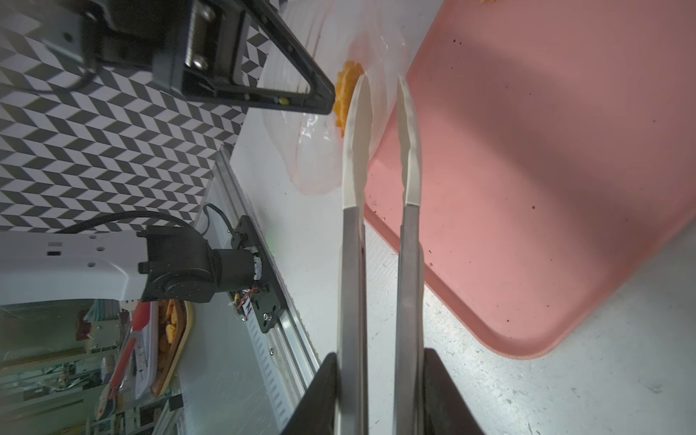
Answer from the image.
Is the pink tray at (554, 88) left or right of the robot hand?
right
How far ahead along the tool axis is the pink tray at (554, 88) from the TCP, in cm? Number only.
13.1
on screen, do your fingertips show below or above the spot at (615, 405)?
above
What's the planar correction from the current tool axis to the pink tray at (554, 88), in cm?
right: 12.8 and up: 9.2
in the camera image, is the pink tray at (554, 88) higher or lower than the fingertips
higher
